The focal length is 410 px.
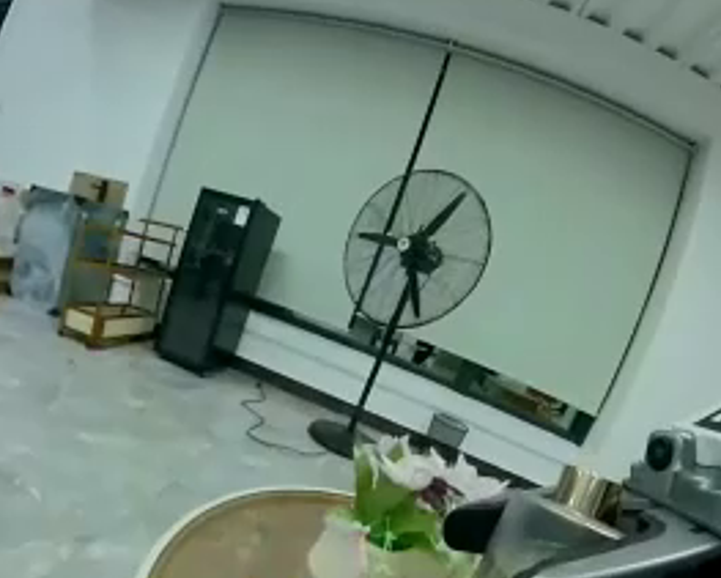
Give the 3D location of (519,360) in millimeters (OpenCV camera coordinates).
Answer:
(1058, 440, 2720)

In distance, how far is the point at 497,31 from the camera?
260.6 cm

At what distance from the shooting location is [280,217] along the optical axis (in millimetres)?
2662

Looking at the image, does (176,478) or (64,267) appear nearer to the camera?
(176,478)

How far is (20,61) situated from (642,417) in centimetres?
580.4

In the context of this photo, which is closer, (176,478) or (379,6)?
(176,478)

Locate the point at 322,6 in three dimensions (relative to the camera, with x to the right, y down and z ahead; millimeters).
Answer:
(-195, -2031, 2821)

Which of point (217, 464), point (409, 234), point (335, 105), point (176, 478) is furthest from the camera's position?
point (335, 105)

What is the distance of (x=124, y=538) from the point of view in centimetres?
81.3

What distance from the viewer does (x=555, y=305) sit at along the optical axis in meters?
2.718

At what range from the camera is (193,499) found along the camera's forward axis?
1105mm

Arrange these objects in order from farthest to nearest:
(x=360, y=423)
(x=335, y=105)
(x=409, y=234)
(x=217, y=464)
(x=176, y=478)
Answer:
(x=335, y=105), (x=360, y=423), (x=409, y=234), (x=217, y=464), (x=176, y=478)

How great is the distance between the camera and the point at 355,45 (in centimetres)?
292.7

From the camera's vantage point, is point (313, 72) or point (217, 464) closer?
point (217, 464)

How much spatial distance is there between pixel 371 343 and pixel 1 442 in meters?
2.227

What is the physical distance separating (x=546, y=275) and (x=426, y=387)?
108.1 centimetres

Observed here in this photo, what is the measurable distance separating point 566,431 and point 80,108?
4.444 meters

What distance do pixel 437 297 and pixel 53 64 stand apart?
380.0 cm

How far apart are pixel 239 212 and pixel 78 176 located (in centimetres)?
168.4

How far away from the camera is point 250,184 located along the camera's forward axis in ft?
9.658

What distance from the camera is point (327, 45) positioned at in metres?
2.944

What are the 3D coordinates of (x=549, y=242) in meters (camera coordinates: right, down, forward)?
(1.232, -0.328, 2.742)

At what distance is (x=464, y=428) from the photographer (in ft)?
7.843
